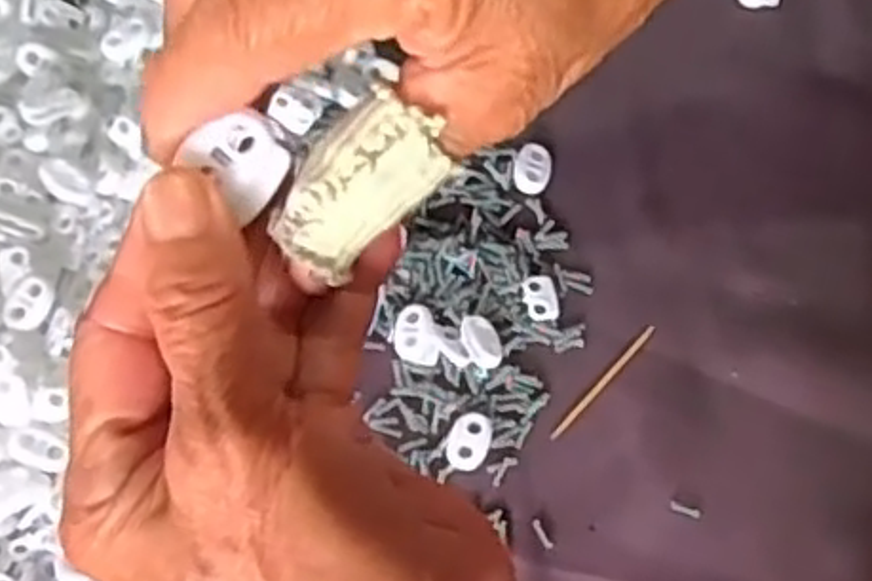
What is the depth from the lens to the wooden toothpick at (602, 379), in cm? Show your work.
Edge pixels: (654, 326), (550, 441)
Real size across the line of sight ~ 6.1 cm
Size in the image = sqrt((654 - 550)**2 + (441 - 326)**2) = 155 px
Focal length ~ 1110 px
Depth = focal length * real size / size in the image = 1110 * 6.1 / 155 = 43.7 cm
